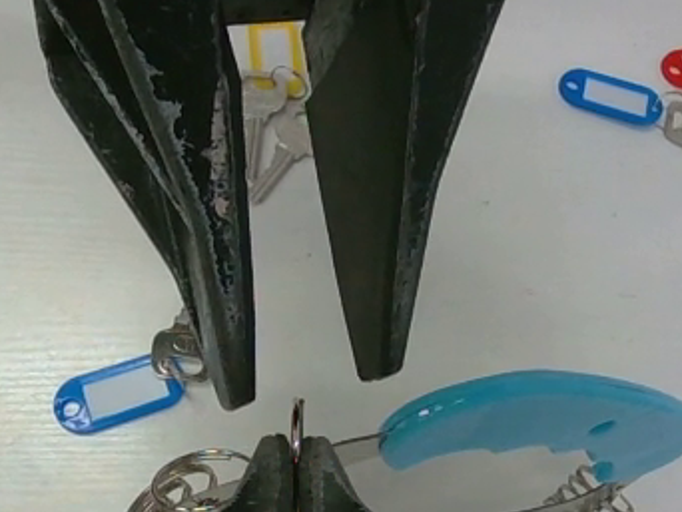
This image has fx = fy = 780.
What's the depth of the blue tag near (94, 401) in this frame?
0.284 m
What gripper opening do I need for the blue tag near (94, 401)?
0.021 m
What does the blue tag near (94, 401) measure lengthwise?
0.041 m
